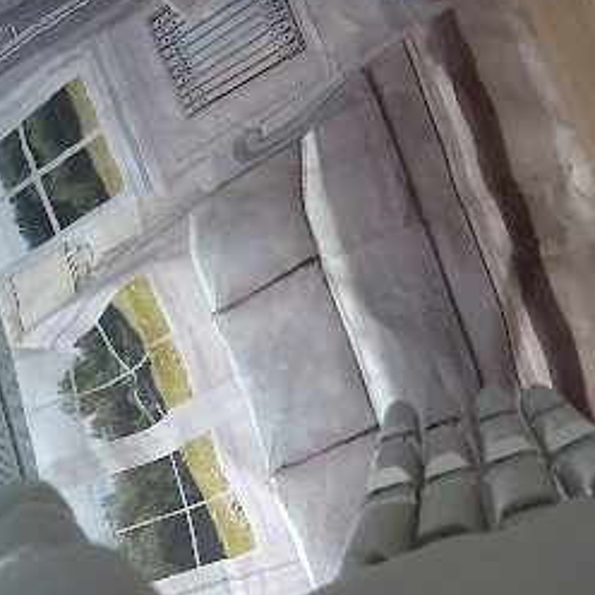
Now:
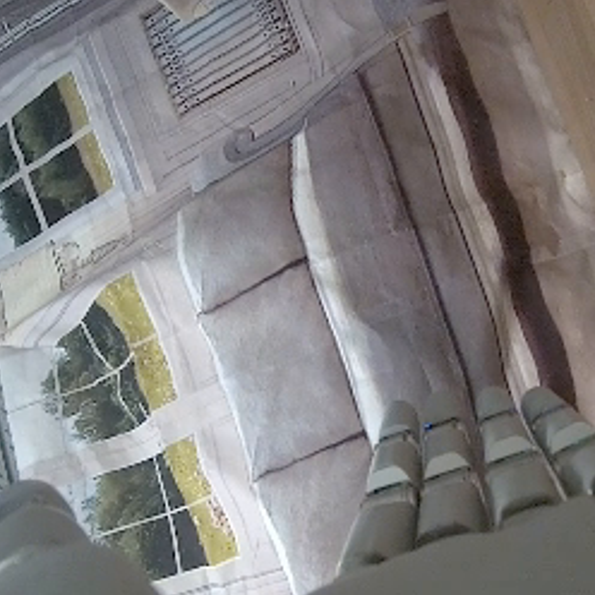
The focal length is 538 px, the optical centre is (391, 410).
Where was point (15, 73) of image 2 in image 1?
[25, 77]
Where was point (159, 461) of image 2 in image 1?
[176, 458]
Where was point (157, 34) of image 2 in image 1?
[163, 36]
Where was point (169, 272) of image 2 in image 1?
[183, 272]
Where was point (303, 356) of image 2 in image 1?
[317, 352]
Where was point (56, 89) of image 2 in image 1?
[65, 94]
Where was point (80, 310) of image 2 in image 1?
[95, 312]
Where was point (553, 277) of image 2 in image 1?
[561, 269]
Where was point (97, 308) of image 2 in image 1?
[112, 309]
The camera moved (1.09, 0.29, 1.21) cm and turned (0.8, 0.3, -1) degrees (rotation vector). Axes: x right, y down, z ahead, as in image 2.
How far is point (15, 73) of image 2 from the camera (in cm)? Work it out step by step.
In image 1: (25, 77)
Lens distortion: small, but non-square pixels can throw off triangulation
Depth ≈ 76.6 cm
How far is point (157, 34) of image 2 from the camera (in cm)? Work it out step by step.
In image 1: (163, 36)
Lens distortion: small, but non-square pixels can throw off triangulation
Depth ≈ 71.9 cm
